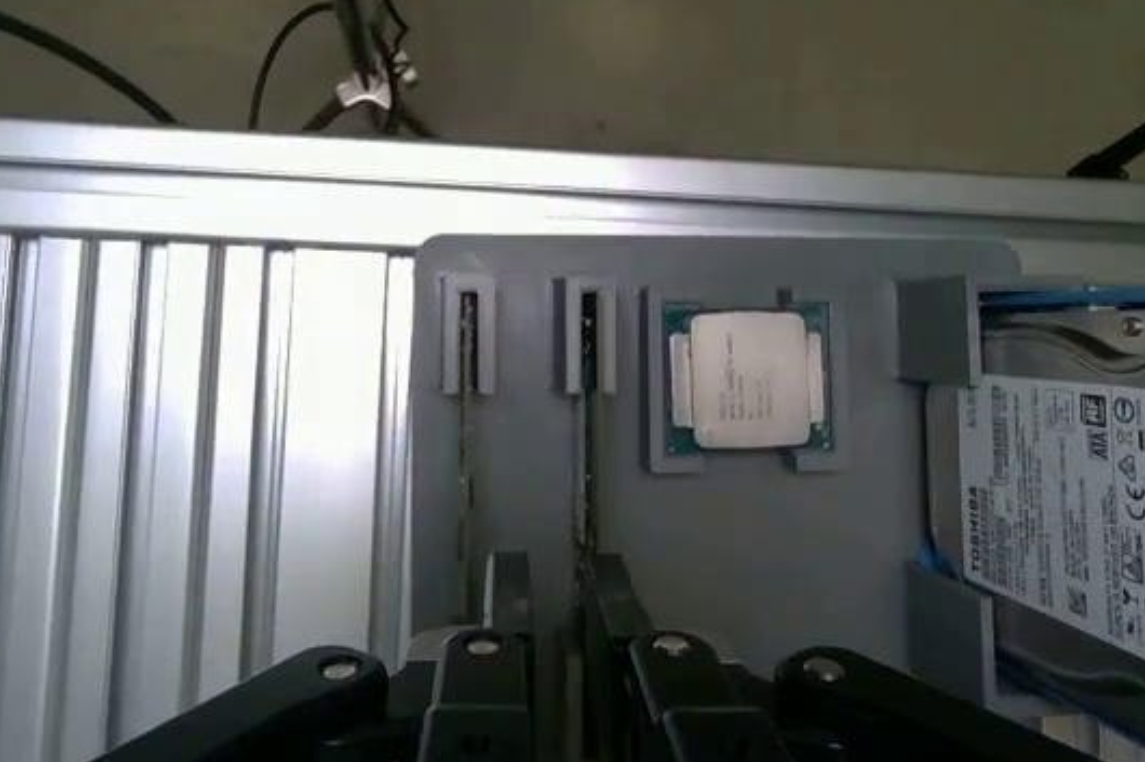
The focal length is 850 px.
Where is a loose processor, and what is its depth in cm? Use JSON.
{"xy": [746, 383], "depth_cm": 26.3}
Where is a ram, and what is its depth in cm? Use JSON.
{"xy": [584, 456], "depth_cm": 26.4}
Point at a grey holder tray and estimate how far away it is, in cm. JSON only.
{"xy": [839, 534], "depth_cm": 27.5}
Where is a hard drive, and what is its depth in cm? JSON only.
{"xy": [1076, 499], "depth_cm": 21.3}
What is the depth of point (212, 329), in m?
0.269
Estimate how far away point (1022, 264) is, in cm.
29.8
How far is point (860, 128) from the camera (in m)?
1.212
